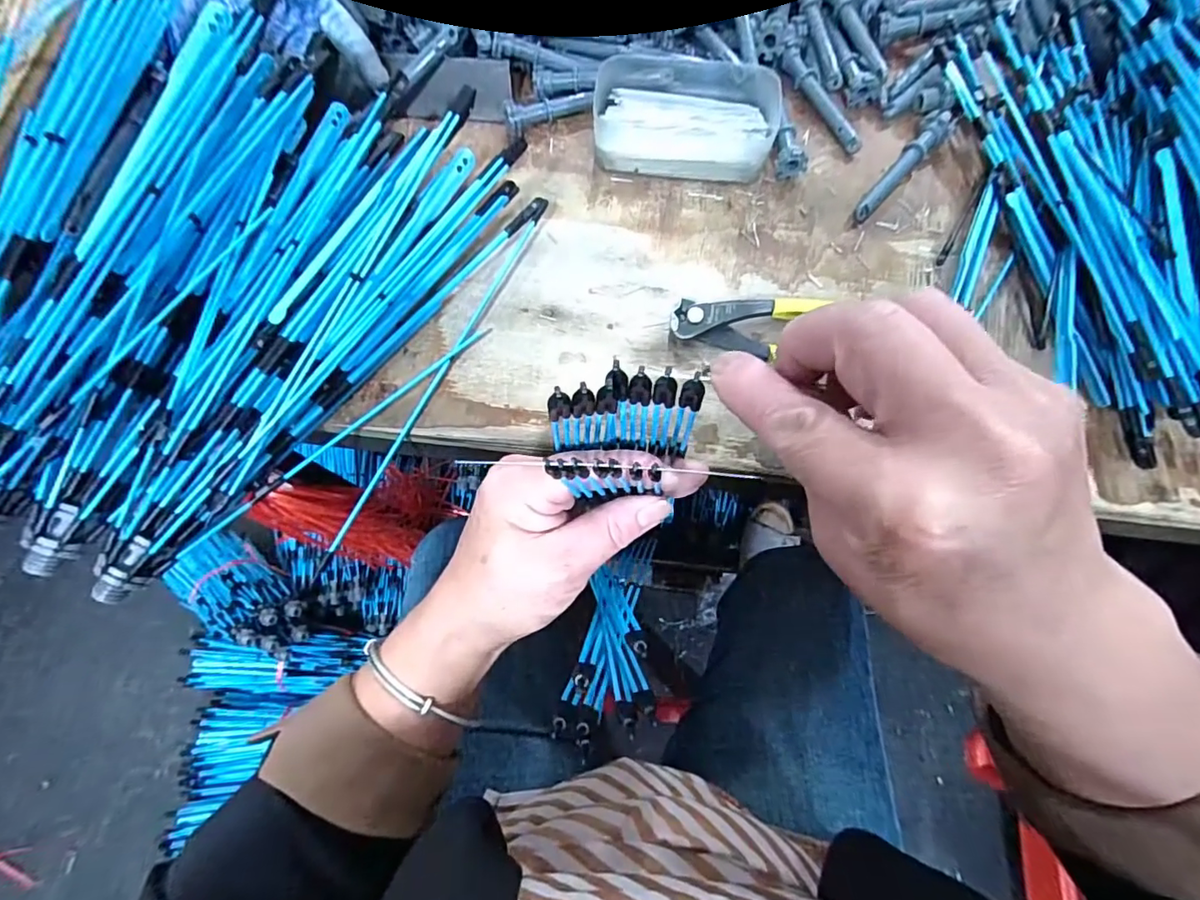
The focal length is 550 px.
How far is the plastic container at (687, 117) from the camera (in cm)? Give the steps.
Endpoints: (591, 109), (781, 126)
True size ≈ 12.7 cm
Size in pixels = √((781 - 591)² + (126 - 109)²) = 191 px
Distance from the camera = focal length · true size / size in pixels = 550 · 12.7 / 191 = 36.6 cm
